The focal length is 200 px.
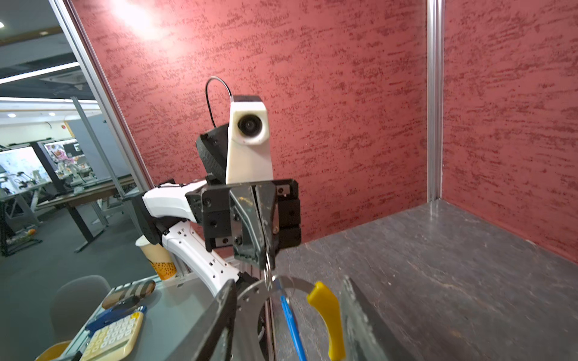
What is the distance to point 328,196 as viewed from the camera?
0.776 metres

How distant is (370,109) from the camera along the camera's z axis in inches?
27.86

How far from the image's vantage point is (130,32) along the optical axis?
0.540m

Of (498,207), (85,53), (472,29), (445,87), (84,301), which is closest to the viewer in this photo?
(85,53)

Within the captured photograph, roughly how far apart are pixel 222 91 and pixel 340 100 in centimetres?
38.2

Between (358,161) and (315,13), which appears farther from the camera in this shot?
(358,161)

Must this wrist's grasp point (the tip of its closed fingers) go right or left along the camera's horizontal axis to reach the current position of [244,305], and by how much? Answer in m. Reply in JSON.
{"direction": "left", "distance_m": 0.026}

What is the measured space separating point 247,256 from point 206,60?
599mm

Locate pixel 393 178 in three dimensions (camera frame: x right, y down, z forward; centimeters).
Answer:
(42.5, 1.1, 80.0)

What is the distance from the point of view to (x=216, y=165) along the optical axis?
27.6 cm

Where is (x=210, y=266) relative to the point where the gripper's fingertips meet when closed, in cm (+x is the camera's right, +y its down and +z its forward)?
(-16.3, 13.7, 35.1)

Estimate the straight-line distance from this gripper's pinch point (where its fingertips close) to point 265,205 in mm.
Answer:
85

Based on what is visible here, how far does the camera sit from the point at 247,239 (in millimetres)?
184

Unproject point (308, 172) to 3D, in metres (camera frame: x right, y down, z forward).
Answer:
(0.081, -0.010, 0.735)

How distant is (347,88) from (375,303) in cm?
59.2

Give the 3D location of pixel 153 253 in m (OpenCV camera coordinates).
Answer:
(-0.443, 0.246, 0.681)

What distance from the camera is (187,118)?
624mm

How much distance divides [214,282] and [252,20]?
64.8 cm

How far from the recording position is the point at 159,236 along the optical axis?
1.506ft

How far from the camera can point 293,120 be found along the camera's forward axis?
2.219 ft

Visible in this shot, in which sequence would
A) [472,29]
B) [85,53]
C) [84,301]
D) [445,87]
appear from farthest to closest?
[84,301]
[445,87]
[472,29]
[85,53]

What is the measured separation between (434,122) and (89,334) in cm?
127.1

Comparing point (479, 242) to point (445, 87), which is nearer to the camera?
point (479, 242)

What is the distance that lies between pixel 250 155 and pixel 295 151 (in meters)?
0.510

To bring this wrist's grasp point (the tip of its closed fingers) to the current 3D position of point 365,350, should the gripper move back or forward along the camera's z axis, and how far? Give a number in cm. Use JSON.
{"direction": "back", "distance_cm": 2.7}

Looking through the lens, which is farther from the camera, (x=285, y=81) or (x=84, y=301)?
(x=84, y=301)

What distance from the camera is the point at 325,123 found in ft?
2.282
